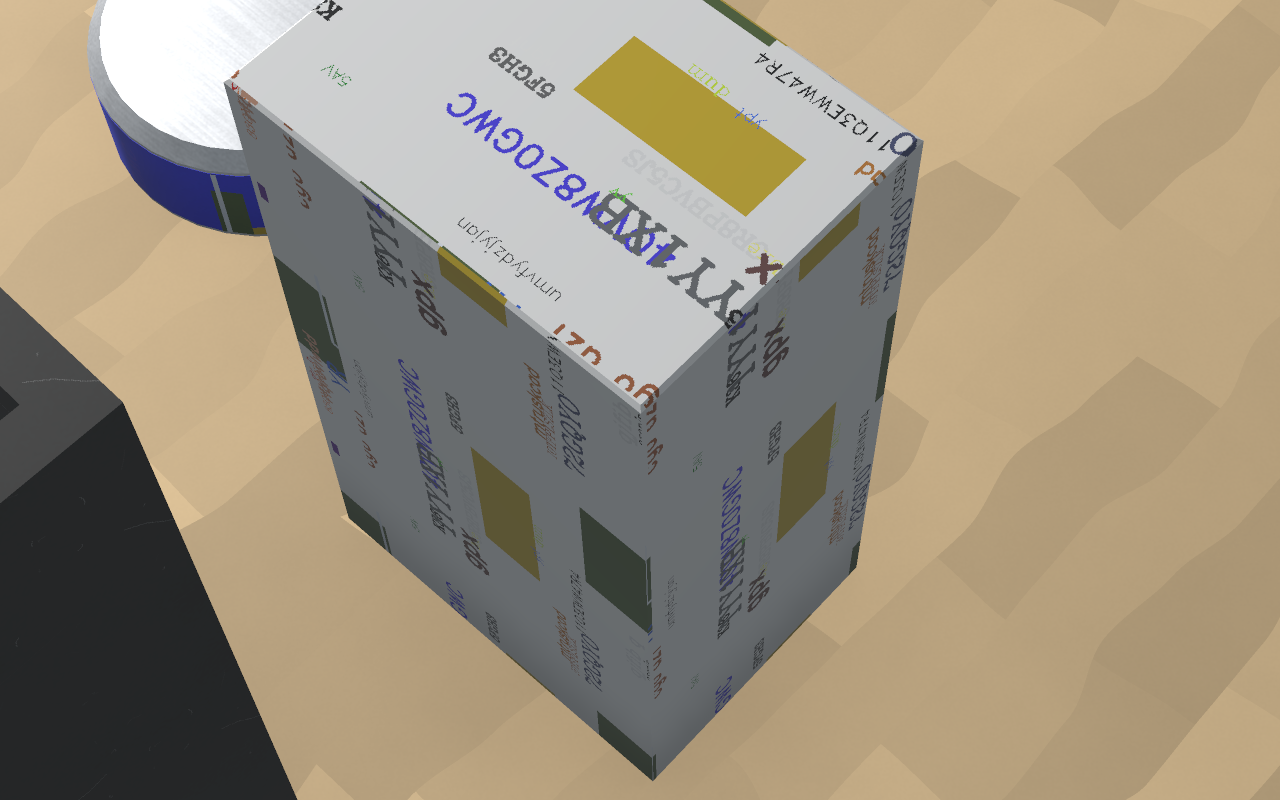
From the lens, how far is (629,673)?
45.3 cm

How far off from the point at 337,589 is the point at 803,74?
0.20 metres

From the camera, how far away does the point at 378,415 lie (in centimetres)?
45.4

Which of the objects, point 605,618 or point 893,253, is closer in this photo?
point 893,253

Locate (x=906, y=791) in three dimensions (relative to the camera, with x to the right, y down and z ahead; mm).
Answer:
(58, 85, 496)

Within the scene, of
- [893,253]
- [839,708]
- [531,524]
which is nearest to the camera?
[893,253]

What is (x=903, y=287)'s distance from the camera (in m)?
0.56

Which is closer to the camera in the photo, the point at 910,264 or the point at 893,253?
the point at 893,253

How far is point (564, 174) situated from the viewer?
1.224 ft

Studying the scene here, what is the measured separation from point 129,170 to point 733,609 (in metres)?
0.21

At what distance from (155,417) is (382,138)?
188 mm

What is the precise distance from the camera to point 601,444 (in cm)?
37.4

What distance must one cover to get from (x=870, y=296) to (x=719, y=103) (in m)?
0.05

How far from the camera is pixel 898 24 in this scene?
598 mm

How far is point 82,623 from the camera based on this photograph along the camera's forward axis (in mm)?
322

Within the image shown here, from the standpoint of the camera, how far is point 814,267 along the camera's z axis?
373mm

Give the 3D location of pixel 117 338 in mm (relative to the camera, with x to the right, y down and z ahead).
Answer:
(-127, -15, 555)

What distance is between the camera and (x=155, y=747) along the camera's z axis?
366 mm

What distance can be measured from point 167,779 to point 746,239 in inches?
5.13

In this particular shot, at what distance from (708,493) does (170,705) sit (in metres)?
0.10

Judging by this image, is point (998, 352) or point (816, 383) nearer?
point (816, 383)

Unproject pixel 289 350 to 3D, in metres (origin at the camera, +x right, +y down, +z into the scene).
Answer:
(-0.085, -0.012, 0.553)

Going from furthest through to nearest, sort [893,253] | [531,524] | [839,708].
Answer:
[839,708], [531,524], [893,253]
